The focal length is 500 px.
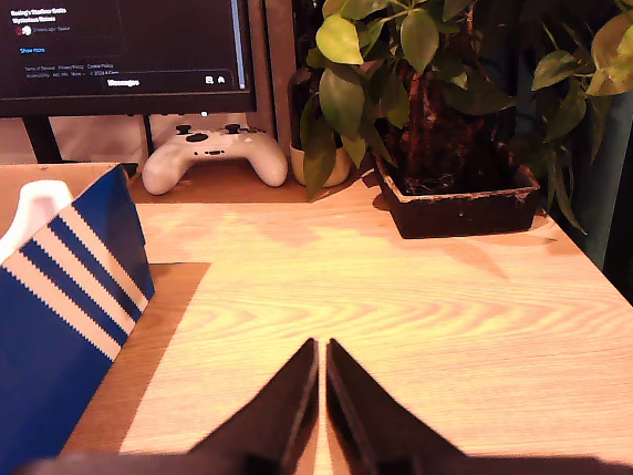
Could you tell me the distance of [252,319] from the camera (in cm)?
36.5

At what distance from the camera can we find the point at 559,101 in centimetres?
38.1

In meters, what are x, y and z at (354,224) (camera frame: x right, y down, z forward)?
(0.036, -0.013, 0.479)

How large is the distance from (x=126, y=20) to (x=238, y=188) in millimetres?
204

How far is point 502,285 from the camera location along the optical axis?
38.5cm

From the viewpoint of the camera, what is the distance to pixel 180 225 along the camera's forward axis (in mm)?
495

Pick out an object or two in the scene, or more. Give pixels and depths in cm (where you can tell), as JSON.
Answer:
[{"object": "potted plant", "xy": [439, 101]}, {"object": "white game controller", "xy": [213, 156], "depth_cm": 56.2}, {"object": "shoebox", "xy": [52, 344], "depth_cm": 26.3}]

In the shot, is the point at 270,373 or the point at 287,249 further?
the point at 287,249

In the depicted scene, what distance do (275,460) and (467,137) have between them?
0.45 metres

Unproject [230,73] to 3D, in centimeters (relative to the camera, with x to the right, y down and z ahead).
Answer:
(-7.1, -13.5, 41.7)

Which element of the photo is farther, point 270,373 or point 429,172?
point 429,172

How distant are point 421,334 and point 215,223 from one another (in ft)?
0.80

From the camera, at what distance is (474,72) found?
0.40 metres

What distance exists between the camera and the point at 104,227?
0.32 metres

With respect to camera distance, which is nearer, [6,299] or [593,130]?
[6,299]

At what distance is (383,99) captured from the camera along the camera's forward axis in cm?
41.7

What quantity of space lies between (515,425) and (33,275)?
0.26 metres

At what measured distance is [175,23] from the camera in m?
0.41
